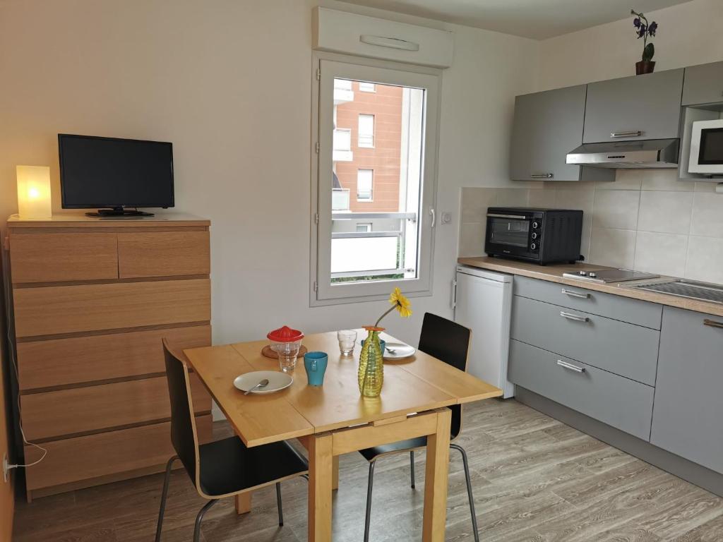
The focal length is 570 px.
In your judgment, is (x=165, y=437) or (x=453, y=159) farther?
(x=453, y=159)

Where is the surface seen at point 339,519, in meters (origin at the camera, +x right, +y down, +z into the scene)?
(-0.10, 1.15, 2.62)

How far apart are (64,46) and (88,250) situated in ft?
3.76

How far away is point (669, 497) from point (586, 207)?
83.2 inches

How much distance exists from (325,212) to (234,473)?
206 cm

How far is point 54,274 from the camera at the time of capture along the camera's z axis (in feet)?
8.50

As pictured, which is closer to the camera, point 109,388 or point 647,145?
point 109,388

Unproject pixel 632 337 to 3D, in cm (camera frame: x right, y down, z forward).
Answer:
(154, 38, 321)

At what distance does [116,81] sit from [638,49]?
331cm

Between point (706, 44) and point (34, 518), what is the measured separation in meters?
4.44

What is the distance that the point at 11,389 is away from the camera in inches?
120

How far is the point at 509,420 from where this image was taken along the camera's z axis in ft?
12.4

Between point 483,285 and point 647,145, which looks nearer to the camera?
point 647,145

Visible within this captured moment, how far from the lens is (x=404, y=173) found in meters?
4.11

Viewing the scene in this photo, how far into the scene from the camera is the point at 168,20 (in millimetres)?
3170

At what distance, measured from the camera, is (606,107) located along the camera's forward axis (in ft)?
12.0

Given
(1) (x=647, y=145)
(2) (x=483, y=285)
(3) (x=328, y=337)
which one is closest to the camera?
(3) (x=328, y=337)

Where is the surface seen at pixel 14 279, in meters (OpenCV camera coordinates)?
(-1.54, 0.04, 2.52)

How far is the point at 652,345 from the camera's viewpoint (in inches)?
122

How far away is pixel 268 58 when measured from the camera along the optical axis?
11.4ft

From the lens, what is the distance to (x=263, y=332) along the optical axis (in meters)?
3.69

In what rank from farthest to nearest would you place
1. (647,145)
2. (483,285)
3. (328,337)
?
(483,285), (647,145), (328,337)

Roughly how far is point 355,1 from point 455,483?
9.68 ft
